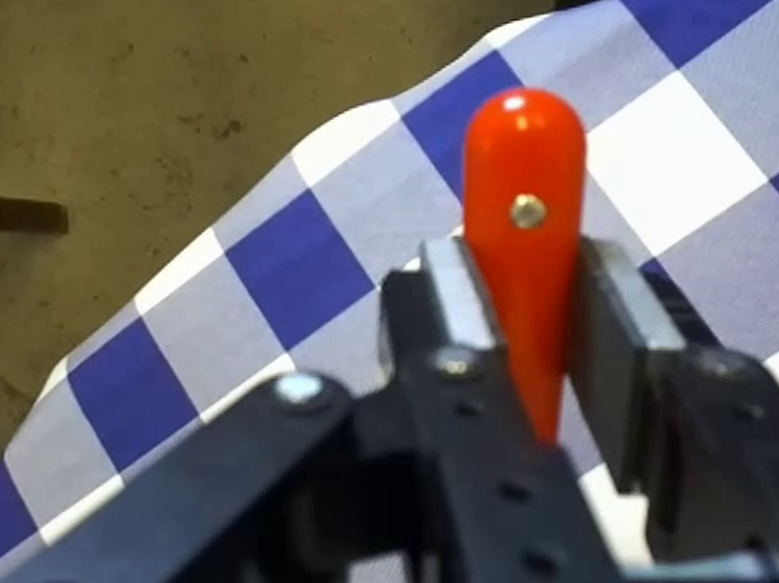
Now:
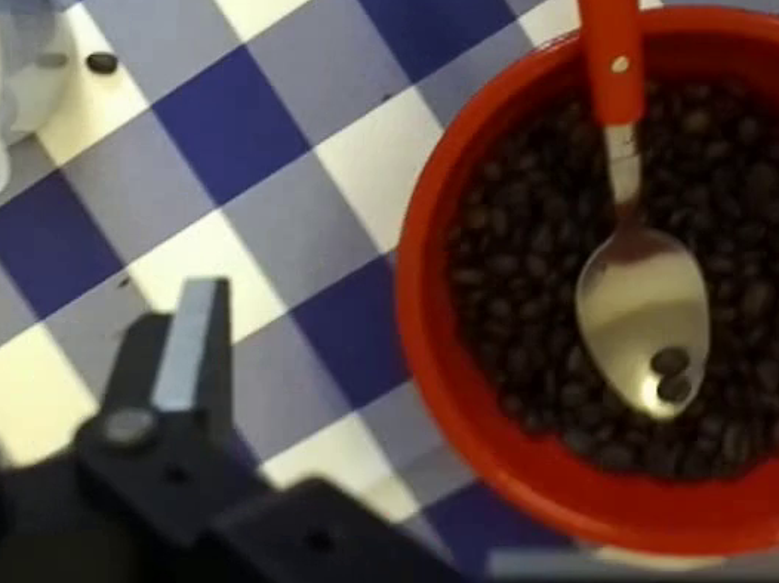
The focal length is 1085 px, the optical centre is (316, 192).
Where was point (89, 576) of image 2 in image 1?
on the gripper
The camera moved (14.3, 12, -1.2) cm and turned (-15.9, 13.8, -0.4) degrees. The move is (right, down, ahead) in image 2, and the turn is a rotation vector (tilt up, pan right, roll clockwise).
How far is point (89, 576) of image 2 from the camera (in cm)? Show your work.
In image 1: it moves with the camera, so can't triangulate
Estimated depth ≈ 11.2 cm
